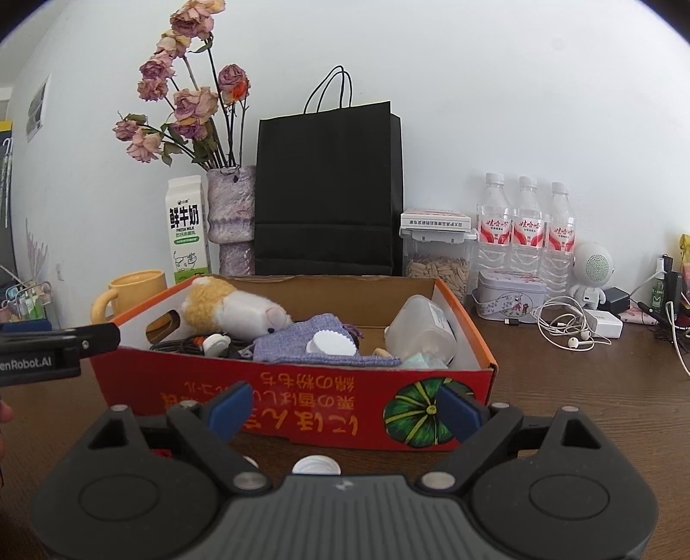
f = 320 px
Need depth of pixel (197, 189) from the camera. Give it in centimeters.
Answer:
53.4 cm
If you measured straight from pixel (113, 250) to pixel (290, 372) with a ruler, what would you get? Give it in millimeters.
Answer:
1072 mm
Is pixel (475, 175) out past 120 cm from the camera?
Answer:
No
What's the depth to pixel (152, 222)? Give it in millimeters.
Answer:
785 mm
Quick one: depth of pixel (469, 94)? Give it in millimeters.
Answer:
455 mm
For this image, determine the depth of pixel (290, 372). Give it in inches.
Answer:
7.5 in
